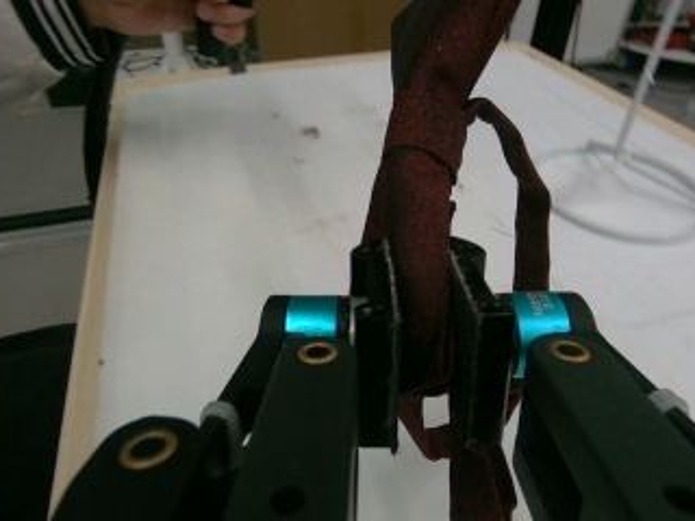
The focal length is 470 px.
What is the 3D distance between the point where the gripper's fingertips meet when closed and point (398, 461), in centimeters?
12.4

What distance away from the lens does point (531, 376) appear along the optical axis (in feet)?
0.233

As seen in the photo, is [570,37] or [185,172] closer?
[185,172]

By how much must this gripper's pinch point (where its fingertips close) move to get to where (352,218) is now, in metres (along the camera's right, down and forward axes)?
(-0.009, -0.037, 0.230)

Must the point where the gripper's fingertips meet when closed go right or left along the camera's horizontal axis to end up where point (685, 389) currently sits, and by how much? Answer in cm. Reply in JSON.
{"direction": "right", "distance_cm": 15.7}

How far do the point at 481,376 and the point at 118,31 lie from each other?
41.6 cm

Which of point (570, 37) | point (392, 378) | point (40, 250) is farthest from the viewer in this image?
point (570, 37)

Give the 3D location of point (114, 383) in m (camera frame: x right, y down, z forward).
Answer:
(-0.116, 0.061, 0.240)

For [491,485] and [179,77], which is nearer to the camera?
[491,485]

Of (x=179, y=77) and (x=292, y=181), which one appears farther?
(x=179, y=77)

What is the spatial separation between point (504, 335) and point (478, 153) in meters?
0.369

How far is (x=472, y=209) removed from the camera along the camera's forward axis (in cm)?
35.0

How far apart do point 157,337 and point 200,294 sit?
37mm

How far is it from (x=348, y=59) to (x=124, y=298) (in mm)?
455

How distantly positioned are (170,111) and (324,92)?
0.164 m

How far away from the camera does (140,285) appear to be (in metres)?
0.294

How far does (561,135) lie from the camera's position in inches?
17.54

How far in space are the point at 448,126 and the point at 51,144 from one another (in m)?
2.042

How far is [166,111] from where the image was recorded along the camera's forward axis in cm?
49.0

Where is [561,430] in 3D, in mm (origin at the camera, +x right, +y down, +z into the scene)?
(28, 22, 60)

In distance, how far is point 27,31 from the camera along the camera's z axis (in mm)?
368

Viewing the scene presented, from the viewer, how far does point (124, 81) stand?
0.558 m

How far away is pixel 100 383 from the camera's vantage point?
240 millimetres

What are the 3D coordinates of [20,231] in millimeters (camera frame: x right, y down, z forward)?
(-903, -81, 1331)

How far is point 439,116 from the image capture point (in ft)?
0.310

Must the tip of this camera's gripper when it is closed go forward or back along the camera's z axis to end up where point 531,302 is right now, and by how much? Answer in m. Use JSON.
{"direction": "back", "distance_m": 0.028}

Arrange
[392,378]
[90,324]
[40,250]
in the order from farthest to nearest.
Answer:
1. [40,250]
2. [90,324]
3. [392,378]
